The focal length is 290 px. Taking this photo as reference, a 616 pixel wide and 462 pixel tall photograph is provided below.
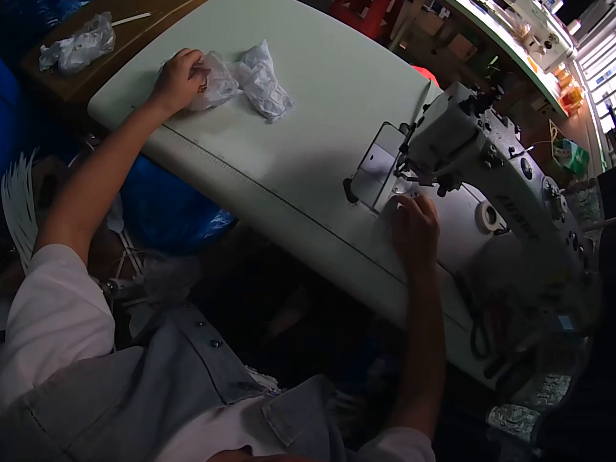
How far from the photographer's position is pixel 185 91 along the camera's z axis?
1.160 ft

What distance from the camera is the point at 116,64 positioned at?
1.834 ft

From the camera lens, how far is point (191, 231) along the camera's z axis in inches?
39.04

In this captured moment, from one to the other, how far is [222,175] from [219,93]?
0.129 meters

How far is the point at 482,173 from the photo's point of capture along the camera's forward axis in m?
0.310

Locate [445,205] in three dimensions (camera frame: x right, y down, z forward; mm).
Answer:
(266, -48, 514)

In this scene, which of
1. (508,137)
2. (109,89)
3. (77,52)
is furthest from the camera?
(77,52)

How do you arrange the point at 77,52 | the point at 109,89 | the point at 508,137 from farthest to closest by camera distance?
the point at 77,52 → the point at 109,89 → the point at 508,137

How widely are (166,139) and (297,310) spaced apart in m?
0.445

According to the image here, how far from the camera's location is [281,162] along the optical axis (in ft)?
1.481

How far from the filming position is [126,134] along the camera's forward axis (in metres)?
0.301

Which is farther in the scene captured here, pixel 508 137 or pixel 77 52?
pixel 77 52

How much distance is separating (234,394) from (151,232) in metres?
0.925

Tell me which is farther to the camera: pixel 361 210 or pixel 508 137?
pixel 361 210

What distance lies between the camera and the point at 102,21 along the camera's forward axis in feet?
1.575

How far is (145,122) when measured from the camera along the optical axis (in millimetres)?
320

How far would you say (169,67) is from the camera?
1.109ft

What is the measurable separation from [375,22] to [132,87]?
1.368 m

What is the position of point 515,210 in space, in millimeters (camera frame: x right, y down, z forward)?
(290, -25, 325)

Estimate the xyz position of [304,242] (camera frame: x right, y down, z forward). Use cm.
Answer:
(-0.5, 1.7, 44.7)

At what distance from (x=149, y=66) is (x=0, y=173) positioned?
2.546 feet

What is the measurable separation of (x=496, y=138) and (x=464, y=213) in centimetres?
25.8
